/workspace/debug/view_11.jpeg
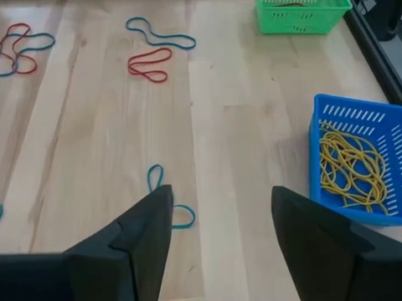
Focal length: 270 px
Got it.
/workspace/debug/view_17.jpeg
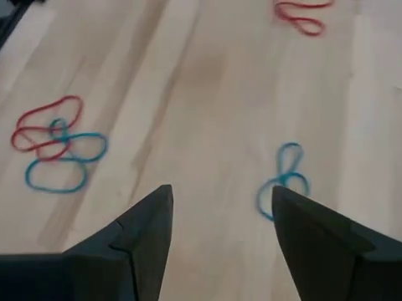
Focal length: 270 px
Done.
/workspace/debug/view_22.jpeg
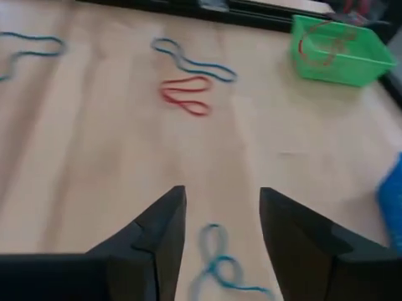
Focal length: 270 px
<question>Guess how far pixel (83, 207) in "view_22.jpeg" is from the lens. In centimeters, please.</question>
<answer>24.5</answer>
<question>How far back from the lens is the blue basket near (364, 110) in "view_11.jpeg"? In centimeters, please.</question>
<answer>34.6</answer>
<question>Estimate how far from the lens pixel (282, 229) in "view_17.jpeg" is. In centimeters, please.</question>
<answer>9.5</answer>
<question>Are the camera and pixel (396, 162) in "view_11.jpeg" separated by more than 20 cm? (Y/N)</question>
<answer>Y</answer>
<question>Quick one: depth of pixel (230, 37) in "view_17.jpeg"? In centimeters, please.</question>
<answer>33.0</answer>
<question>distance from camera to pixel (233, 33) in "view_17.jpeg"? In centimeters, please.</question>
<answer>33.2</answer>
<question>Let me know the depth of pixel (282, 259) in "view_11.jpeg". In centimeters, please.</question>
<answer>29.7</answer>
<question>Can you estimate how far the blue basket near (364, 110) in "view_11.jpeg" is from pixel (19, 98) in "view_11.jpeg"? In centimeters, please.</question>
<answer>48.6</answer>
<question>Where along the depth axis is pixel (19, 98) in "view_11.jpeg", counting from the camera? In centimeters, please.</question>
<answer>40.4</answer>
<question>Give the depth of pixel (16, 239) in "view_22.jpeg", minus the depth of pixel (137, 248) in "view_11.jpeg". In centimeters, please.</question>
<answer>15.5</answer>
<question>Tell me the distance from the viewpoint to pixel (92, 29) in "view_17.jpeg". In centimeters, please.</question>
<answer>34.1</answer>
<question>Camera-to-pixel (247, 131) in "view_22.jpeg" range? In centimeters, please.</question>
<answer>35.1</answer>
